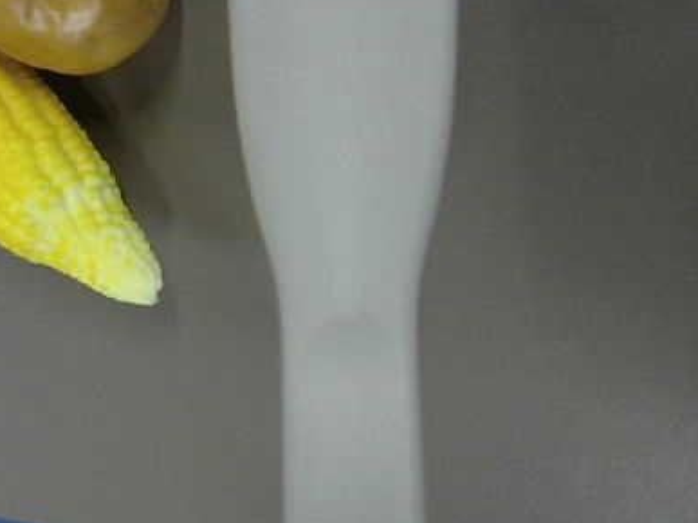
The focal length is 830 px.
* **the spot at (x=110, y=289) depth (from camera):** 231 millimetres
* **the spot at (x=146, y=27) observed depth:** 215 millimetres
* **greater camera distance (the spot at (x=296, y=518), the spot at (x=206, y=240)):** the spot at (x=206, y=240)
